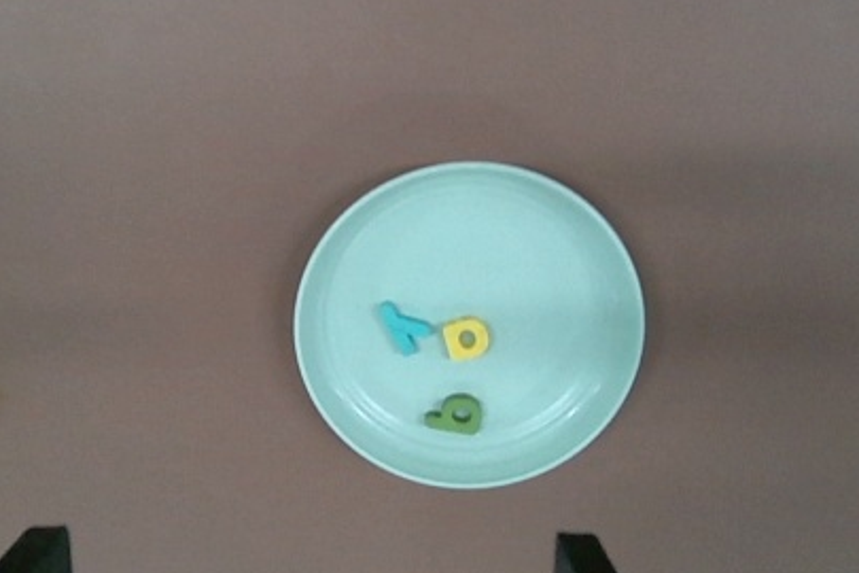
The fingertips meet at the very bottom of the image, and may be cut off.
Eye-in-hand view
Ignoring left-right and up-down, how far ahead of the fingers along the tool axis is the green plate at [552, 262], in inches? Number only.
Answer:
12.3
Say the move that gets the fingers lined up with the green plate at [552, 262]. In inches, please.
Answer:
right: 4.6, up: 0.7
